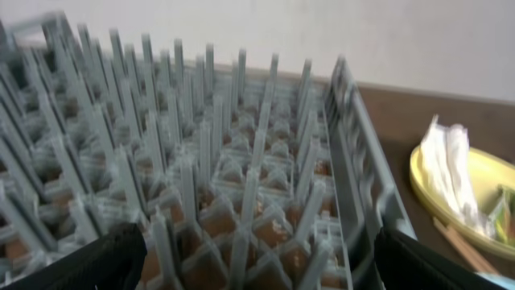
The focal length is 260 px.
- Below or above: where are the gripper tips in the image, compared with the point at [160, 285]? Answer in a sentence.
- The gripper tips appear above the point at [160, 285] in the image.
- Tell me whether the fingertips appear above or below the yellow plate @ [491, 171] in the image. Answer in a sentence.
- The fingertips appear below the yellow plate @ [491, 171] in the image.
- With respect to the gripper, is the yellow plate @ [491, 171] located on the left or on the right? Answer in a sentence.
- The side of the gripper that the yellow plate @ [491, 171] is on is the right.
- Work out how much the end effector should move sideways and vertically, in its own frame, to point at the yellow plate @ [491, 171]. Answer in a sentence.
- The sideways and vertical offset from the gripper's axis to the yellow plate @ [491, 171] is 34.0 cm to the right and 13.0 cm down.
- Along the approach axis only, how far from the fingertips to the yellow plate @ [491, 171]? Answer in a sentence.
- Along the gripper's pointing direction, the yellow plate @ [491, 171] lies ahead of the fingertips by 25.4 cm.
